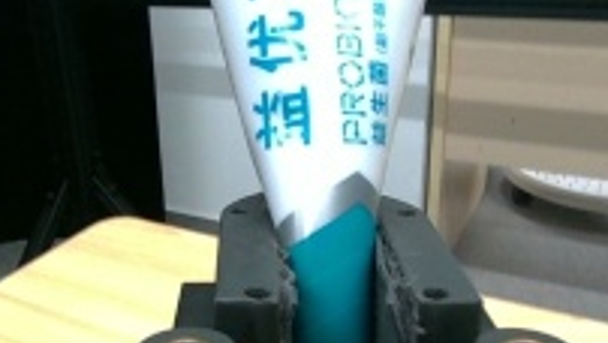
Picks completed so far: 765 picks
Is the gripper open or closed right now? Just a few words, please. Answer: Closed around a tube.
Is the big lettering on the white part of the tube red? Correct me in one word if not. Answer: Blue
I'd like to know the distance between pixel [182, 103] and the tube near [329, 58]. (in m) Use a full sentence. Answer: The estimated distance from the tube near [329, 58] to pixel [182, 103] is 1.51 m.
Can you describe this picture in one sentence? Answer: A dark gripper holds a white and teal tube with blue lettering above a light wood-coloured surface.
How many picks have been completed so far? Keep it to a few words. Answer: 765 picks.
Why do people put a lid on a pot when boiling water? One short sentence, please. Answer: A lid traps heat so the water boils faster.
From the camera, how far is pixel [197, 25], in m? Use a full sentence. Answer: The camera sees pixel [197, 25] at a depth of 1.47 m.
